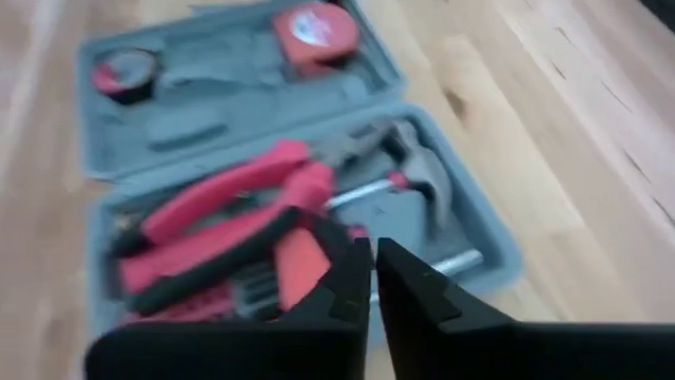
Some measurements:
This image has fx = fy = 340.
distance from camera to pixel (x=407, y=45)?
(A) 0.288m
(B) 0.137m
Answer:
A
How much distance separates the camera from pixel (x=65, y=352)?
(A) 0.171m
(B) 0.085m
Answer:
A
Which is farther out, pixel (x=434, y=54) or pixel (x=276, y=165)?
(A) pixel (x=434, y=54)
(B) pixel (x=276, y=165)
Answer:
A
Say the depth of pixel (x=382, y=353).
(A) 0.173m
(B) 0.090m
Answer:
A
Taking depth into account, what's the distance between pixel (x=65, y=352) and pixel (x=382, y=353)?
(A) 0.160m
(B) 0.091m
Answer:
A
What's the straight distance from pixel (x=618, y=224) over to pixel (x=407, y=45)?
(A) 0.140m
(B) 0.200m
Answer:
B
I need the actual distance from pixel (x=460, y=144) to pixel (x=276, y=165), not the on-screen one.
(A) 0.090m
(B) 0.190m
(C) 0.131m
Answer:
C
